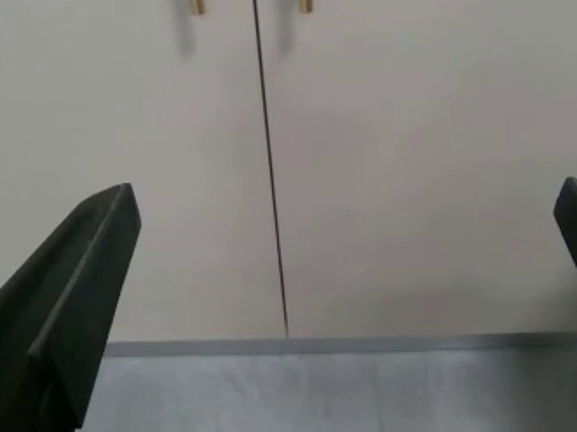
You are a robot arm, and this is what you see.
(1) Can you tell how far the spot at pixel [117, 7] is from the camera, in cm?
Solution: 44.0 cm
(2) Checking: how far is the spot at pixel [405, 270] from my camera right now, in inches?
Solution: 26.3 in
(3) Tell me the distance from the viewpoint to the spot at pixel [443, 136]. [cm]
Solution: 52.6 cm
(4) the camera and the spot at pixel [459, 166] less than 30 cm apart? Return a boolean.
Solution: false
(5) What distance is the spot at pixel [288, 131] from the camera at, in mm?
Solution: 522 mm
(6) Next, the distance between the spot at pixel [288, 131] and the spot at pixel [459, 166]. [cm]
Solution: 17.3 cm
